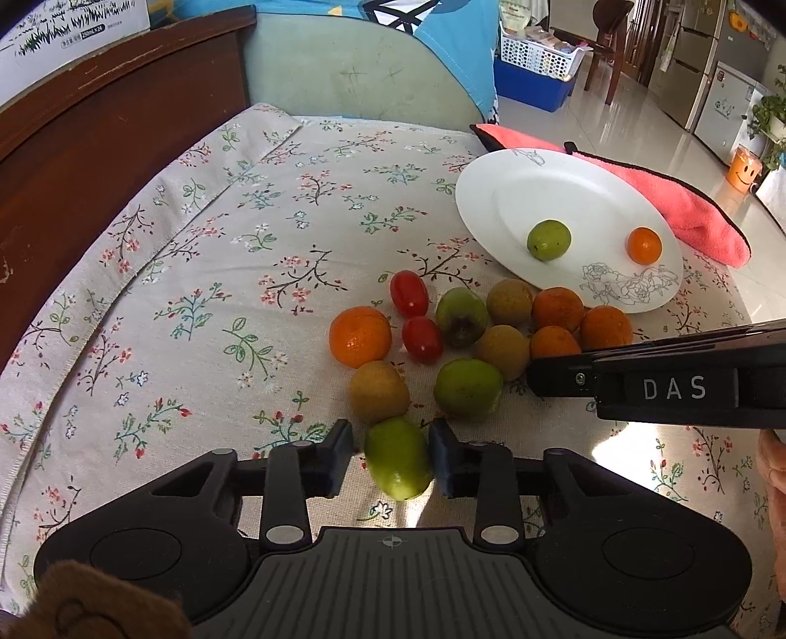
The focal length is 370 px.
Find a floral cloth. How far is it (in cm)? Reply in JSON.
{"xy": [184, 338], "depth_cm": 19.8}
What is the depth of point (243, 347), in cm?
19.5
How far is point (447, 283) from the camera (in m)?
0.227
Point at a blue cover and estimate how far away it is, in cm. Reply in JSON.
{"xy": [460, 29], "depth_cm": 29.3}
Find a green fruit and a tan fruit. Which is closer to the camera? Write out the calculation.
Green fruit: pixel (397, 453), depth ~ 13.9 cm
Tan fruit: pixel (378, 389), depth ~ 16.0 cm
Comparison: 13.9 < 16.0
Answer: green fruit
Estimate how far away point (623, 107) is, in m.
1.766
